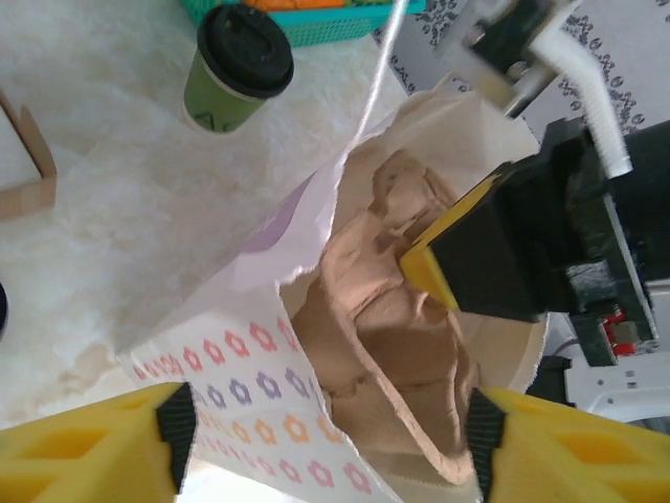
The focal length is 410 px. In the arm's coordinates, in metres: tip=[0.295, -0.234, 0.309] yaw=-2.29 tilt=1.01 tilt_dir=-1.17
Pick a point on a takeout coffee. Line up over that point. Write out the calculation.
Takeout coffee: at (239, 68)
Where the gripper would land: (113, 425)
Gap right in the picture ≈ 0.022 m
Gap up in the picture ≈ 0.272 m
Picture right, in the arm's axes = (cos(yaw), sin(yaw)) = (cos(-2.29), sin(-2.29)) = (-0.659, -0.752)
Picture up, in the arm's axes = (-sin(yaw), cos(yaw)) = (0.752, -0.659)
Move = gap right * picture right + gap up * picture up = 0.022 * (-0.659, -0.752) + 0.272 * (0.752, -0.659) = (0.190, -0.196) m
Target = tip + move = (0.295, -0.234) + (0.190, -0.196) = (0.485, -0.430) m
Length of the move = sqrt(0.190^2 + (-0.196)^2) = 0.273 m
Already lined up (within 0.02 m)? 0.273 >= 0.02, so no
